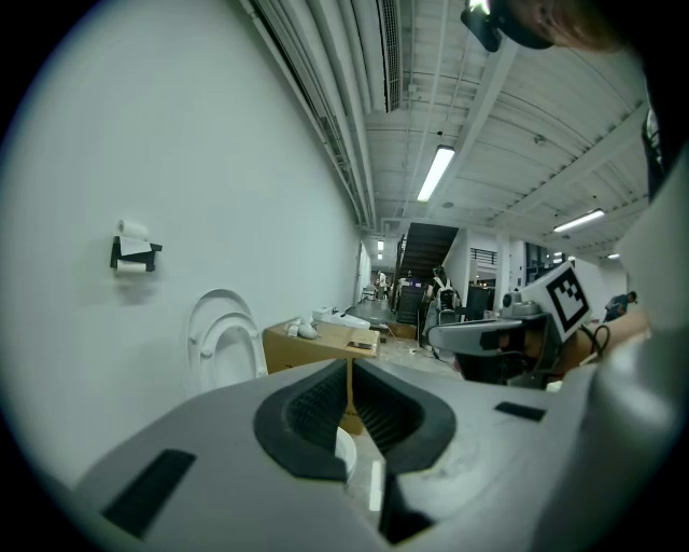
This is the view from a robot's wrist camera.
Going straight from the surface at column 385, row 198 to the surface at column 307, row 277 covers 2.59 m.
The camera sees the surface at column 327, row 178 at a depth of 1.92 m.
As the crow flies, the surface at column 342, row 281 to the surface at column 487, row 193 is 3.25 m.
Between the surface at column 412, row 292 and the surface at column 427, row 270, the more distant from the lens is the surface at column 427, row 270.
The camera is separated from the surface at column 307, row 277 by 1.75 m.
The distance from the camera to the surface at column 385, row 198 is 3.25 m.
